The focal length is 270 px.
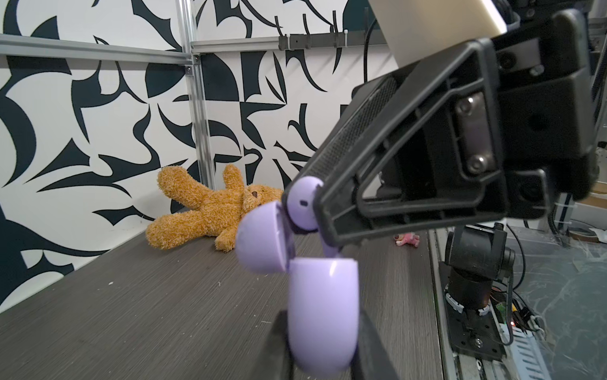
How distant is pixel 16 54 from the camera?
1.565 ft

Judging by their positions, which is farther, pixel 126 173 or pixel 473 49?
pixel 126 173

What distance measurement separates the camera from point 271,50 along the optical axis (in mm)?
745

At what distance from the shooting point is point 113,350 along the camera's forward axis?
41.7 centimetres

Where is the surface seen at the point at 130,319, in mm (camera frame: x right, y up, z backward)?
(-283, -197, -465)

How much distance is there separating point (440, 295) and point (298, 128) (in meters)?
0.543

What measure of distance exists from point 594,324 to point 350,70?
666mm

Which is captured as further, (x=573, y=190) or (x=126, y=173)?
(x=126, y=173)

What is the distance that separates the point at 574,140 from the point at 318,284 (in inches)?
3.81

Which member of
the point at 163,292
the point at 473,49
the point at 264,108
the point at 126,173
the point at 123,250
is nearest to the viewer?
the point at 473,49

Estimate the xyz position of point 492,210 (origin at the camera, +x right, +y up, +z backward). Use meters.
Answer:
(0.076, -0.008, -0.101)

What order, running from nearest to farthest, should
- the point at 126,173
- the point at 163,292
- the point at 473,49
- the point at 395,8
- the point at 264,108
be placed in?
the point at 473,49, the point at 395,8, the point at 163,292, the point at 126,173, the point at 264,108

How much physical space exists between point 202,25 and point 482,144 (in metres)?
0.921

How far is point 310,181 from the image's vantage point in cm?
8.4

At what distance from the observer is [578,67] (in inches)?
3.16

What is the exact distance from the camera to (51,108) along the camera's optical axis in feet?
1.811

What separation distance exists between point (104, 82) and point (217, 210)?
0.379 metres

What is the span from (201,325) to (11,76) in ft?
1.731

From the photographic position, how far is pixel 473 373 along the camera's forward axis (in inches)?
13.84

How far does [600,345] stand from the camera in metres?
0.369

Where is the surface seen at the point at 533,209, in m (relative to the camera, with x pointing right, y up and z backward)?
(0.087, -0.007, -0.094)

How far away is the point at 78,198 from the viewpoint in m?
0.619

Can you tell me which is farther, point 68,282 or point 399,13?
point 68,282
